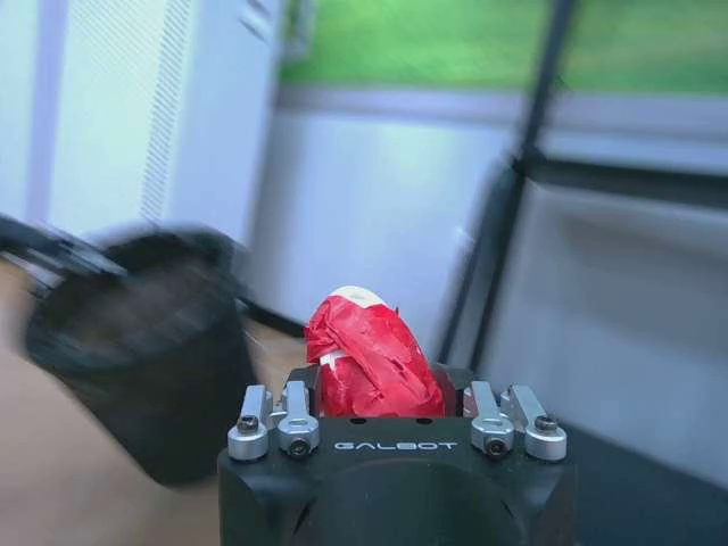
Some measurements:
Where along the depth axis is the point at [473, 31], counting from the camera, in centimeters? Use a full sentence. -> From the viewpoint of this photo, the point at [473, 31] is 106.6 cm away.
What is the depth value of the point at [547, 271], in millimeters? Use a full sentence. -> In camera coordinates, the point at [547, 271] has a depth of 994 mm.
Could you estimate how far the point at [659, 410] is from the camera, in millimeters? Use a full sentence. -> The distance between the lens and the point at [659, 410] is 887 mm.
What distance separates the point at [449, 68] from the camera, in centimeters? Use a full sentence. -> In this image, the depth of the point at [449, 68] is roughly 110.1 cm.
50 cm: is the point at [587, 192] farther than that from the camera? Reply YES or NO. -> YES
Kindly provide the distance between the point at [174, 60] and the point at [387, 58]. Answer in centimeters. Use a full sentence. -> Between the point at [174, 60] and the point at [387, 58], the distance is 55.0 cm.
